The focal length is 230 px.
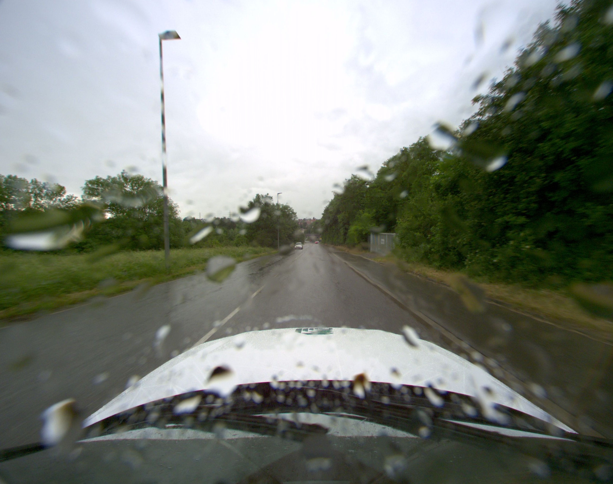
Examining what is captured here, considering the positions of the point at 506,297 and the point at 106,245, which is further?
the point at 106,245

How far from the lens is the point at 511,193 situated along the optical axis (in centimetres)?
677

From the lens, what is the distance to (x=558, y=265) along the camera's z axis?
564 cm

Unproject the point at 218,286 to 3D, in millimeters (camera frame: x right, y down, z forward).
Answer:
(-3091, 1535, 7711)

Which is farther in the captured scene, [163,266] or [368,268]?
[368,268]

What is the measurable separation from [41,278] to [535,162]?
13.7 meters

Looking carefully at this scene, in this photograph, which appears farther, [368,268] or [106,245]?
[106,245]

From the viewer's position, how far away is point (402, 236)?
15.2 meters

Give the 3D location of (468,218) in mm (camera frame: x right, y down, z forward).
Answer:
(5866, -816, 8508)

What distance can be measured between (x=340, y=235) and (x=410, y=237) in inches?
1288

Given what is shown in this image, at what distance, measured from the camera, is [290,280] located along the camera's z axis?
350 inches

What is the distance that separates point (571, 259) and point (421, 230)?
24.4ft

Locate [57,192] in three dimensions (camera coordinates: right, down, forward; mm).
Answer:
(-39212, -7432, 35537)

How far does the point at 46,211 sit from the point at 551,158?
51058mm

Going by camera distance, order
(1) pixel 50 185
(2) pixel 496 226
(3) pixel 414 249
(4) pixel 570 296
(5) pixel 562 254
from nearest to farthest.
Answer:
1. (4) pixel 570 296
2. (5) pixel 562 254
3. (2) pixel 496 226
4. (3) pixel 414 249
5. (1) pixel 50 185

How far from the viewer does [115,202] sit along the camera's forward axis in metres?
31.4

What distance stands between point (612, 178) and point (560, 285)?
8.52ft

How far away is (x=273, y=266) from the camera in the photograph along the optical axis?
13789mm

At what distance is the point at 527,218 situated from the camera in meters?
6.41

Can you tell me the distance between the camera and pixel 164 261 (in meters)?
9.92

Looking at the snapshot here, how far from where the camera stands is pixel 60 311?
5190mm

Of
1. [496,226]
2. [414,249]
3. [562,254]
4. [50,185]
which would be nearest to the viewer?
[562,254]

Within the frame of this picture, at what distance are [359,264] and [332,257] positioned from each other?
25.3ft
